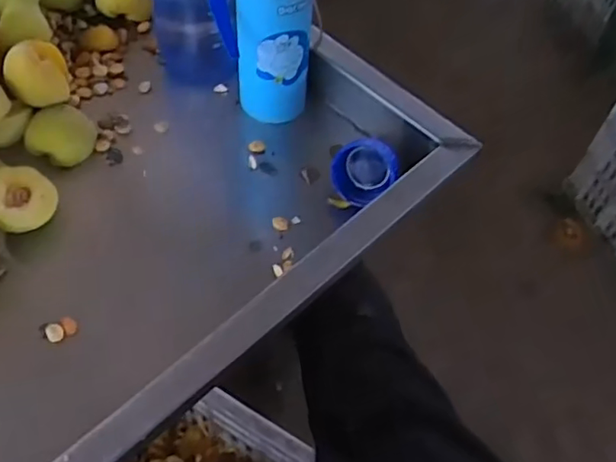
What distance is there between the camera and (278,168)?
58.8cm

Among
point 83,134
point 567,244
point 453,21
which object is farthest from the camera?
point 453,21

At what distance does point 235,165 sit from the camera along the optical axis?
1.886ft

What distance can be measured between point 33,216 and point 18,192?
0.025 metres

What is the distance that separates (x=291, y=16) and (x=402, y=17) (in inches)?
47.72

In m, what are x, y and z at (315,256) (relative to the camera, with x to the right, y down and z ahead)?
(0.006, 0.020, 0.463)

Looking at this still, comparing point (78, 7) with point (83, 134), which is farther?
point (78, 7)

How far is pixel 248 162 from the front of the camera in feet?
1.882

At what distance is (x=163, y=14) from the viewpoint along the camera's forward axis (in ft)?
1.939

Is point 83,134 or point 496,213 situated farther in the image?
point 496,213

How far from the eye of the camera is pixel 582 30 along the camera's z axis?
1343mm

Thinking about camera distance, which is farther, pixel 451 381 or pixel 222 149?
pixel 451 381

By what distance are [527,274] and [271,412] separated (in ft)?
2.056

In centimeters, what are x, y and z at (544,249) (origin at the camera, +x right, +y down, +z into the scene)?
(46.7, 3.7, 119.3)

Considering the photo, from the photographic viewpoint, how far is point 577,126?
4.542 ft

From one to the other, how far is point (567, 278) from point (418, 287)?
368 millimetres

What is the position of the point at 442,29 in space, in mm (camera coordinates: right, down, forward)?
(335, -502, 1505)

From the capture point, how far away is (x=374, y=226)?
483 mm

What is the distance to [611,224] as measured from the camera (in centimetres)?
111.3

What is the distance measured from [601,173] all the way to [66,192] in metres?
0.928

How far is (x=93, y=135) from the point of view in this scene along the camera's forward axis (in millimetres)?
577

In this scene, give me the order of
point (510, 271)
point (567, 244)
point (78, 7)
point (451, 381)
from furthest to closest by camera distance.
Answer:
point (510, 271) → point (567, 244) → point (451, 381) → point (78, 7)

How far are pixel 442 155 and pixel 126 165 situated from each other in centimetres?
29.3
